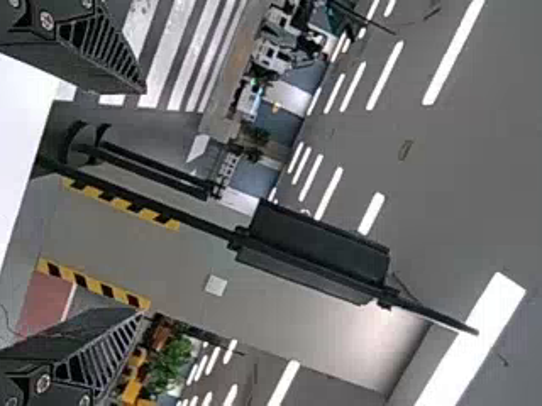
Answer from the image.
[INFO] the point at [534, 213] depth (centimetres): 209
[INFO] the point at [429, 16] range from camera (centimetres): 515
[INFO] camera-to-point at [449, 339] distance (centimetres): 229
[INFO] line length the point at [246, 317] to the point at [334, 129] (centimetres): 637
[INFO] the point at [395, 388] depth value (centimetres): 258
[INFO] more distant: the point at [334, 129] or the point at [178, 212]: point at [334, 129]
